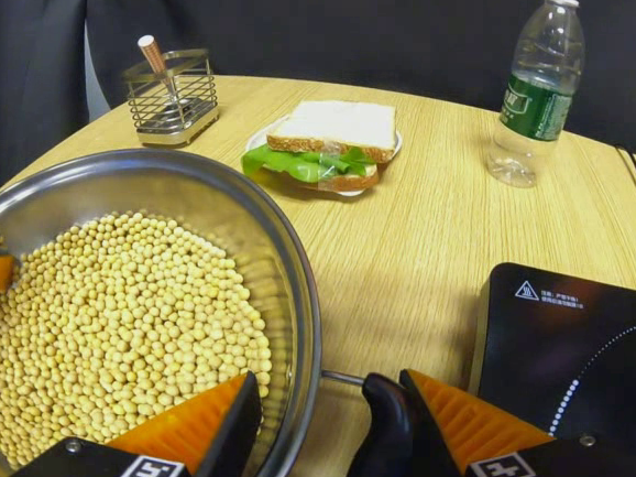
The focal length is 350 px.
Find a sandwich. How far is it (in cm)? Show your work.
Pixel: (327, 149)
Edge pixels: (266, 141), (394, 149)
Apparent span = √((394 - 266)² + (149 - 141)²) = 128 px
Actual span ≈ 10.7 cm
Depth = focal length · actual span / apparent span = 350 · 10.7 / 128 = 29.3 cm
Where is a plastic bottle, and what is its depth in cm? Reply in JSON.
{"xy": [547, 66], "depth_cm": 22.4}
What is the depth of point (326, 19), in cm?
47.6
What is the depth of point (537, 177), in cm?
30.7
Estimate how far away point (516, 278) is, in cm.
17.1
